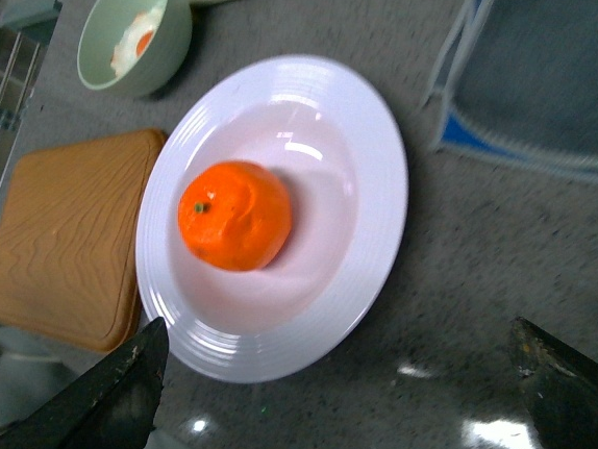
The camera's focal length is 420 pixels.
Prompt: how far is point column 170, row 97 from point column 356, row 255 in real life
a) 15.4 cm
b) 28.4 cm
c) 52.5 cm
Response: b

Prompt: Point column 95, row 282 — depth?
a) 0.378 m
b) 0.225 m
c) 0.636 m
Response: a

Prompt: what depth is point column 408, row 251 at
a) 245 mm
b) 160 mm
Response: a

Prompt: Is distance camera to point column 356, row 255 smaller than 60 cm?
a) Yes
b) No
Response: a

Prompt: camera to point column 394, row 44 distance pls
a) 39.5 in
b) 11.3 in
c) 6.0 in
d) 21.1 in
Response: b

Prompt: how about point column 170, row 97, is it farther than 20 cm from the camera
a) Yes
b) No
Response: a

